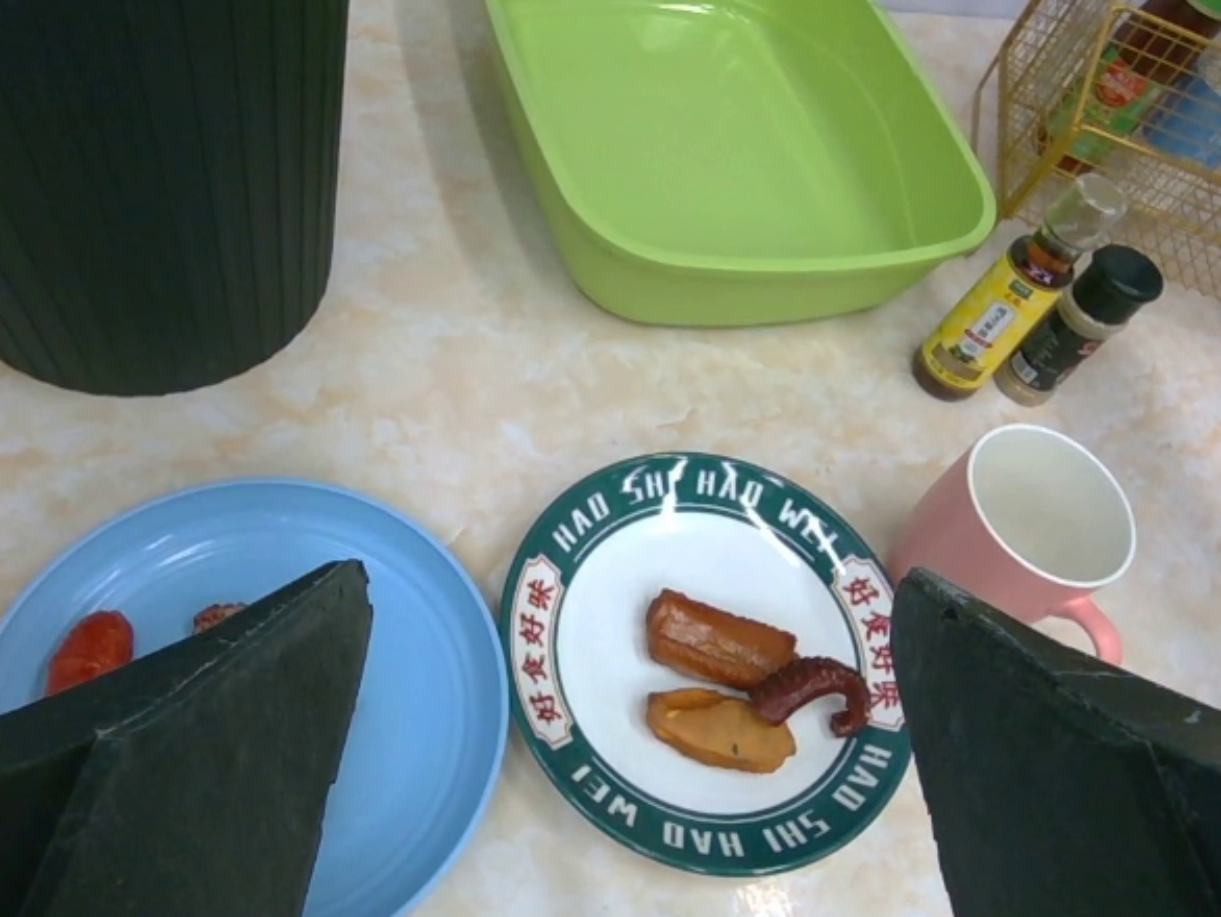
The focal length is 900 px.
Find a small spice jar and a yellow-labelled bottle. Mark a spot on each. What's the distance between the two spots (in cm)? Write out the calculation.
Small spice jar: pixel (1117, 284), depth: about 48.6 cm
Yellow-labelled bottle: pixel (1013, 294), depth: about 48.3 cm
Gap across the image: about 5.9 cm
Depth gap = 48.6 - 48.3 = 0.3 cm
Distance = sqrt(gap across the image^2 + depth gap^2) = sqrt(5.9^2 + 0.3^2) = 5.9 cm
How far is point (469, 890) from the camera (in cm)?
35.5
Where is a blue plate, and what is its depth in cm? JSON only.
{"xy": [221, 540], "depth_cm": 39.0}
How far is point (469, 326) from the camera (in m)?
0.498
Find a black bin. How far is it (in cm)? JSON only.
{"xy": [76, 119], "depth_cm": 28.8}
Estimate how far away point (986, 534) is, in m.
0.379
